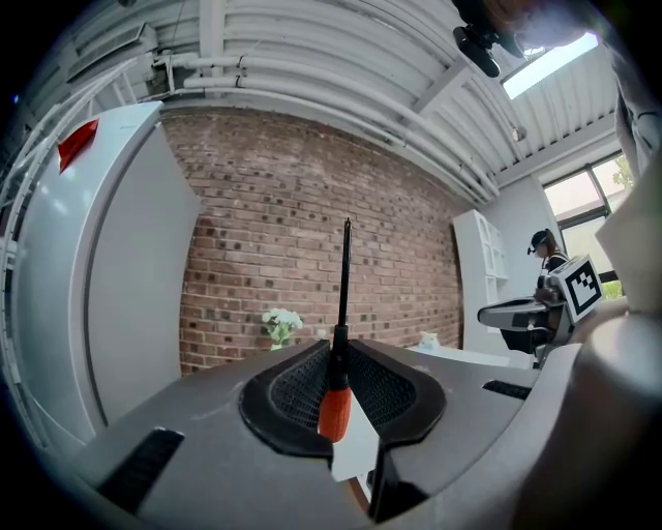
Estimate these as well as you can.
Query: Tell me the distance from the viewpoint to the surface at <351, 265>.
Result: 92.9 cm
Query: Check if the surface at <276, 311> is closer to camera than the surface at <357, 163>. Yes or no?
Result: yes
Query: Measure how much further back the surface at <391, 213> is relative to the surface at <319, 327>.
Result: 34.5 cm
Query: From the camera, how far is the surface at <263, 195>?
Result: 80.8 cm
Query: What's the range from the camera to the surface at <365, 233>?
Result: 101.1 cm
